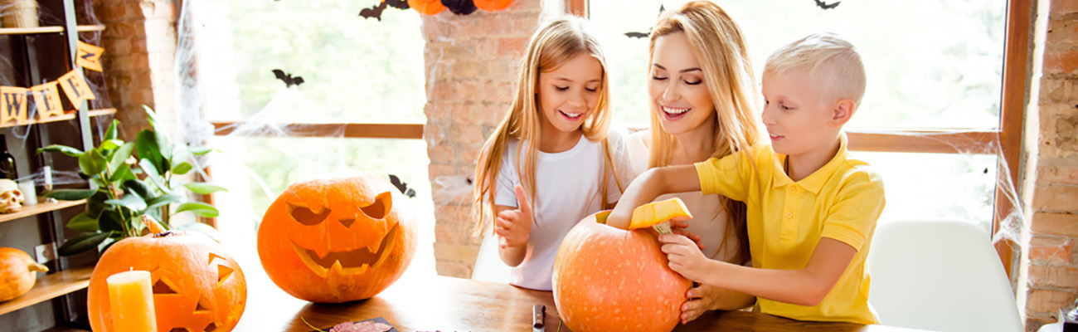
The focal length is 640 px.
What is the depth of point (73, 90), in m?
2.973
